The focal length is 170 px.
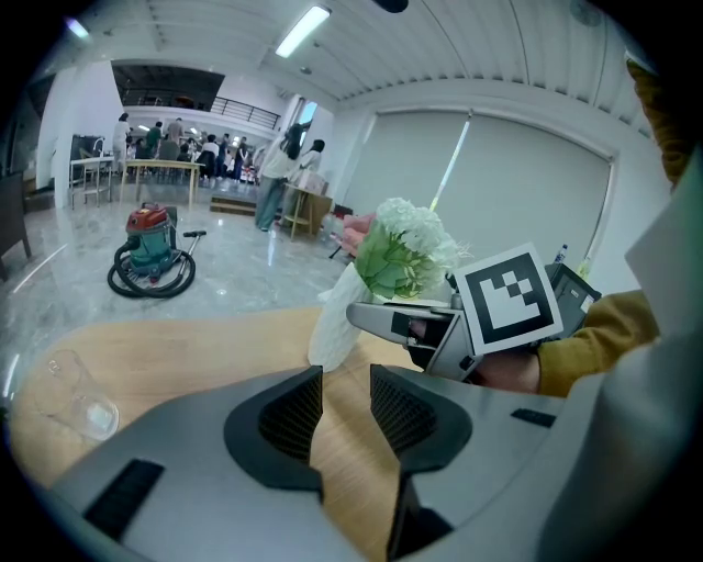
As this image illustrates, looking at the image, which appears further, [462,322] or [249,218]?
[249,218]

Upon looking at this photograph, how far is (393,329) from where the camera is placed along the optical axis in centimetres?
15.8

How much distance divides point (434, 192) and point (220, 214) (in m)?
3.185

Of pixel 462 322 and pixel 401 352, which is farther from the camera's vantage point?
pixel 401 352

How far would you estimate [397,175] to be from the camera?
219.3 centimetres

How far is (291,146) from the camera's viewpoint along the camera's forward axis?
1.677 metres

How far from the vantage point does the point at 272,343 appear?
30.4 centimetres

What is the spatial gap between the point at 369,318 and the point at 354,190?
10.366 ft

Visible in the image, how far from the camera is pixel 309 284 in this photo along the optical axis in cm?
144.3

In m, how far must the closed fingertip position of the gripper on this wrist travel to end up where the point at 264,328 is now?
0.291

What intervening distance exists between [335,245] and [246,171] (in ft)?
19.690

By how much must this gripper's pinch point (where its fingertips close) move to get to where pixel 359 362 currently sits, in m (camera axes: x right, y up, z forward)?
(0.011, -0.123, 0.235)

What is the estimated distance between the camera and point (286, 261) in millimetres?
1650

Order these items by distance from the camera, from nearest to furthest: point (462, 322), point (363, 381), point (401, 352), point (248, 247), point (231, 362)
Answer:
1. point (462, 322)
2. point (231, 362)
3. point (363, 381)
4. point (401, 352)
5. point (248, 247)

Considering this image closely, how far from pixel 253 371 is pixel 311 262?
5.545ft

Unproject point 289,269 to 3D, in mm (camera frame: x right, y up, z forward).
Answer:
(-588, 130, 1533)

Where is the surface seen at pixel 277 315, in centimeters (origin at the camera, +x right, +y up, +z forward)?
(-17.4, -7.7, 37.1)

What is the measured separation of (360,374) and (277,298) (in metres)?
0.978

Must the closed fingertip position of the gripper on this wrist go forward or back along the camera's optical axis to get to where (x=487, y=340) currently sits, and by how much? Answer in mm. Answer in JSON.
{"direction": "back", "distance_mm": 19}

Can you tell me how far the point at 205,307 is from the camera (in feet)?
2.578

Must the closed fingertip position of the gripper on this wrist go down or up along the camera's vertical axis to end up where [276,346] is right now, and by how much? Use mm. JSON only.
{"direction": "down", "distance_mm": 72}

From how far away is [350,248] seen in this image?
1928 mm

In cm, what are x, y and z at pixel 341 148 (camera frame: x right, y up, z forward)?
(-19.4, 264.6, 274.7)

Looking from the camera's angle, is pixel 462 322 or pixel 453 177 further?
pixel 453 177

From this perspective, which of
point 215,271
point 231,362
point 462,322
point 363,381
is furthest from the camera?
point 215,271

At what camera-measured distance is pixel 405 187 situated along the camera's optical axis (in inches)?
83.51

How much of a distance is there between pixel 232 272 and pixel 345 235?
4.171 feet
